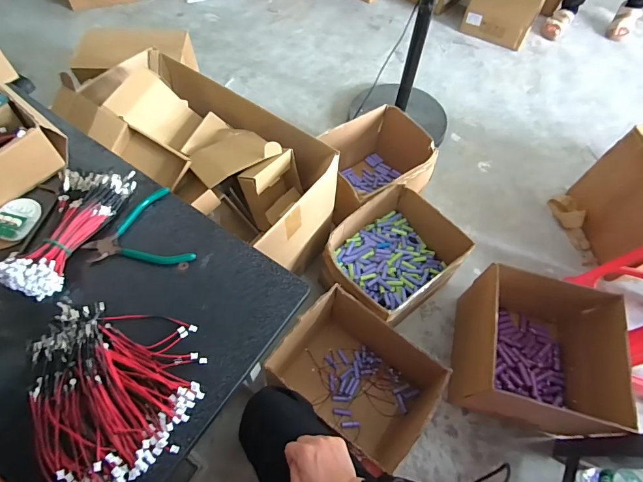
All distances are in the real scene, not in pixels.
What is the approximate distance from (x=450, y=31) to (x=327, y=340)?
203.3 centimetres

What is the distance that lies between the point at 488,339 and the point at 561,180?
1.062 metres

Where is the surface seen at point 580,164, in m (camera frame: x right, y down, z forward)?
(1.167, -0.346, 1.677)

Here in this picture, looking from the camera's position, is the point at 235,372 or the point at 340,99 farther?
the point at 340,99

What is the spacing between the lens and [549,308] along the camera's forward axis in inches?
49.53

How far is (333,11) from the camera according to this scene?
2.258 meters

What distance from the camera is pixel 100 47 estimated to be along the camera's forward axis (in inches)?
50.25

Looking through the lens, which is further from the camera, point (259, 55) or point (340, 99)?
point (259, 55)

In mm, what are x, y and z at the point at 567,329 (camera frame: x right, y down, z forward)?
(789, 284, 1194)

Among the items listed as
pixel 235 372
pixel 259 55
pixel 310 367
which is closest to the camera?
pixel 235 372

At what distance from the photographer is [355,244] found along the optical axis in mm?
1201

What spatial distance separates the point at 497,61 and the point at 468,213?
1183mm

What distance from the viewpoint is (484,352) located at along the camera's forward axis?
37.24 inches

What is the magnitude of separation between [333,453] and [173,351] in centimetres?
26.9

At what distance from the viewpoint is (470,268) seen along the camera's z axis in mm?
1380

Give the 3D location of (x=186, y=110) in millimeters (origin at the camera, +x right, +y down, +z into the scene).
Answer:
(-399, -386, 1096)

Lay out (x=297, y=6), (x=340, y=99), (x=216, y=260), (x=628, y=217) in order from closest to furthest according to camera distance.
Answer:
(x=216, y=260), (x=628, y=217), (x=340, y=99), (x=297, y=6)

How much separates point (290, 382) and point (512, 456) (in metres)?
0.674

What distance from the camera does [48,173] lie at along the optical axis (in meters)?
0.494

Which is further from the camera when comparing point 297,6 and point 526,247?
point 297,6

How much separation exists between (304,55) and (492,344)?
5.745 feet

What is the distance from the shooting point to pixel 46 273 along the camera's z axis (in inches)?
15.51

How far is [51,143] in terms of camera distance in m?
0.476
